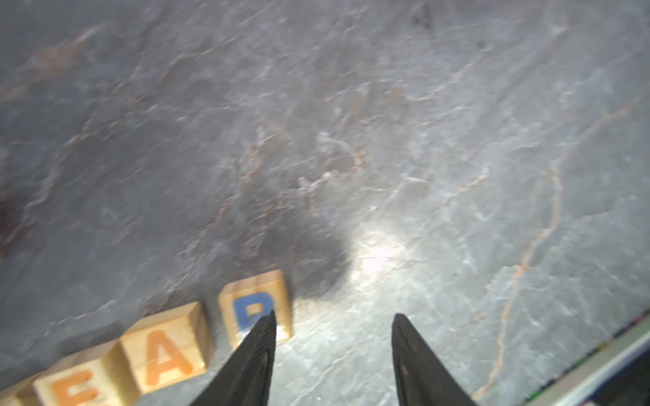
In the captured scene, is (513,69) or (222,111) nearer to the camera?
(222,111)

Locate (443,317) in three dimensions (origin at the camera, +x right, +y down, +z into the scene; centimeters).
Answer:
(7.3, 6.8, 14.1)

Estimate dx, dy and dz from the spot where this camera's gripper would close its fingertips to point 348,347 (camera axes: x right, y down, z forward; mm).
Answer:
(13, 30, 38)

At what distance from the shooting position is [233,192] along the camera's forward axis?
11.6 centimetres

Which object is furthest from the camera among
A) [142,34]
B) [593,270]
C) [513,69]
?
[593,270]

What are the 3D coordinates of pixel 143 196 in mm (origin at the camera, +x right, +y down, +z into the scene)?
(-89, -2, 110)

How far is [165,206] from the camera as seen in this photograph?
11.2cm

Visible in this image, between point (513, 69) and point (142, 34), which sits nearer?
point (142, 34)

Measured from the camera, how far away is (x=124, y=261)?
112 millimetres

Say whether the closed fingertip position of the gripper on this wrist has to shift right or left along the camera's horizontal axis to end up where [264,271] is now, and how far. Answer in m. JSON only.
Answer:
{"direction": "left", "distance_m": 0.033}

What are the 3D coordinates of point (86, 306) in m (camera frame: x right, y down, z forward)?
(-0.117, 0.049, 0.111)

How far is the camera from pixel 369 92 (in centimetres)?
12.2

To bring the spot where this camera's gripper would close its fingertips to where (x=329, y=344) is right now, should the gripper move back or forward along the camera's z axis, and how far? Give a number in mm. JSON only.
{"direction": "forward", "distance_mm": 36}

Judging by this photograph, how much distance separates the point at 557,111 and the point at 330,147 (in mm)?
144

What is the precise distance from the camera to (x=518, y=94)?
0.136 m

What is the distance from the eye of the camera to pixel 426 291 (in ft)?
0.453

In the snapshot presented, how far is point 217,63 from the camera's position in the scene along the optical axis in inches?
4.32

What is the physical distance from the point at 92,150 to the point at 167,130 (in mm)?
34

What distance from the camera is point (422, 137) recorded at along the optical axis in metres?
0.129

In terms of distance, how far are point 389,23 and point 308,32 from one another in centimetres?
4.3

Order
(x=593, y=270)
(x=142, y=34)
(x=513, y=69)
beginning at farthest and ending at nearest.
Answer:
(x=593, y=270)
(x=513, y=69)
(x=142, y=34)

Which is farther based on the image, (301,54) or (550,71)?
(550,71)

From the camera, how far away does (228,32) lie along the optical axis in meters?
0.109

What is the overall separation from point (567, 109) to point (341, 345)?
19.4 centimetres

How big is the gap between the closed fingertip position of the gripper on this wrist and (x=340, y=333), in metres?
0.044

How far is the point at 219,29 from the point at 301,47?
3.9cm

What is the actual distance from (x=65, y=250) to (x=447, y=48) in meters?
0.217
